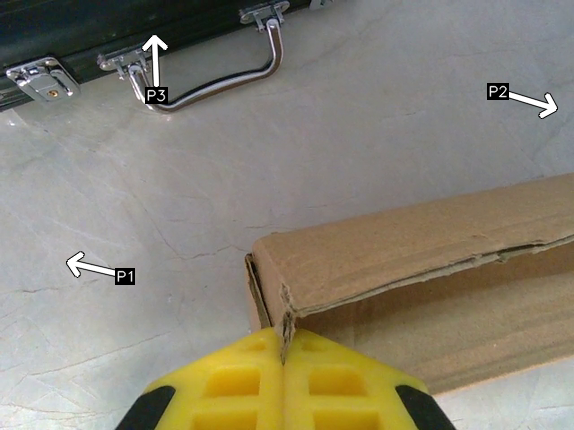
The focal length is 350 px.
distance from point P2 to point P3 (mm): 323
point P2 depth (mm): 298
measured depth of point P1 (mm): 231
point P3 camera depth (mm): 215
